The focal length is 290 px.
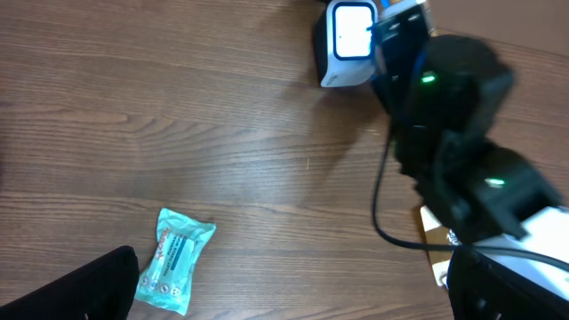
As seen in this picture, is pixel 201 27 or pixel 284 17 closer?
pixel 201 27

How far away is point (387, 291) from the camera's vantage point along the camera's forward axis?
1.650ft

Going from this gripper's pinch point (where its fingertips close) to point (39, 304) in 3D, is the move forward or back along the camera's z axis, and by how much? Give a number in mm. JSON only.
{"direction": "back", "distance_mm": 32}

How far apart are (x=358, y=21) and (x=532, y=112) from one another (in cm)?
47.7

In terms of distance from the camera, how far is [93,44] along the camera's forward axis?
432mm

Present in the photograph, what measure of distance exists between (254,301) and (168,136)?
289mm

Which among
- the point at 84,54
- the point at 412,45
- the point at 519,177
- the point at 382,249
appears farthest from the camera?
the point at 382,249

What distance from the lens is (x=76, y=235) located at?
0.401 m

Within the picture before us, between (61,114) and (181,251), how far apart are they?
26.3cm

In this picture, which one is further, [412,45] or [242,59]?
[242,59]

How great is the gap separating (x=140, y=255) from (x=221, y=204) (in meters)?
0.135

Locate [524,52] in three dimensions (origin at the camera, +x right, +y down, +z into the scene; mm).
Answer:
(530, -242, 638)

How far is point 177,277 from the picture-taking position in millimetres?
402

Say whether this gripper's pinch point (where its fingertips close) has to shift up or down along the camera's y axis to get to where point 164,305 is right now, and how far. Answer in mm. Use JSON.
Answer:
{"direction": "down", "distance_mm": 169}

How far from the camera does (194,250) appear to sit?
0.409 m

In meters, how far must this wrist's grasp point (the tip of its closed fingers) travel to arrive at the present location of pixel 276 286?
0.400

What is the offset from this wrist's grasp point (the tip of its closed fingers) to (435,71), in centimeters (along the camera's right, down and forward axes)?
(12.0, -10.6, 13.5)

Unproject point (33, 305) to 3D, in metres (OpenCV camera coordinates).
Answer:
(-0.055, 0.031, 0.062)

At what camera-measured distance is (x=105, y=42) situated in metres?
0.436

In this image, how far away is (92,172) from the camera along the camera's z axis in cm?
41.4

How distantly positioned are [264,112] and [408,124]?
0.863 feet

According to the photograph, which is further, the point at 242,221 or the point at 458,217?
the point at 242,221

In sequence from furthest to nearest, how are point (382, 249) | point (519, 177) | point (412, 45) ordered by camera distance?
1. point (382, 249)
2. point (412, 45)
3. point (519, 177)

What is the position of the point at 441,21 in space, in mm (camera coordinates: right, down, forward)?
(320, -288, 591)

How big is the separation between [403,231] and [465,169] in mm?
294

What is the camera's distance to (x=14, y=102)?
400 mm

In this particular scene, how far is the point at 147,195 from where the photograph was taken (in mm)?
428
